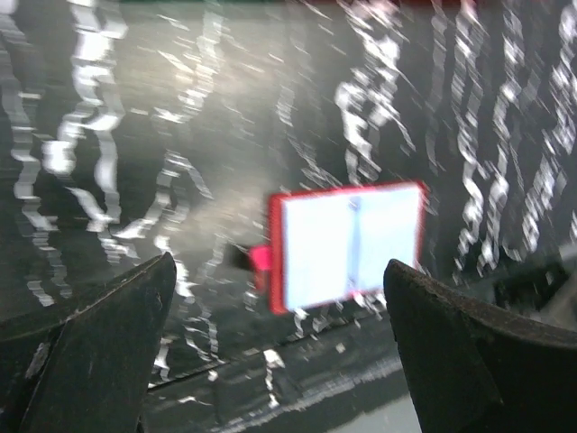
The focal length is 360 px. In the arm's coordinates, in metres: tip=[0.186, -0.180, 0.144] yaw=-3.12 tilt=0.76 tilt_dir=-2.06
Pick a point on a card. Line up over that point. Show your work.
Card: pixel (335, 238)
Spot straight below the gripper: (208, 208)
Error right in the picture ≈ 0.107 m
Error up in the picture ≈ -0.033 m
Picture right, in the arm's axes = (cos(yaw), sin(yaw)) = (cos(-3.12), sin(-3.12)) = (-1.000, -0.022)
Picture up, in the arm's axes = (-sin(yaw), cos(yaw)) = (0.022, -1.000)
Move = error right × picture right + error up × picture up = 0.107 × (-1.000, -0.022) + (-0.033) × (0.022, -1.000) = (-0.108, 0.031) m
New position = tip + move = (0.186, -0.180) + (-0.108, 0.031) = (0.078, -0.149) m
Length of the move = √((-0.108)² + 0.031²) = 0.112 m
Lined up to begin with (within 0.02 m)? 0.112 ≥ 0.02, so no
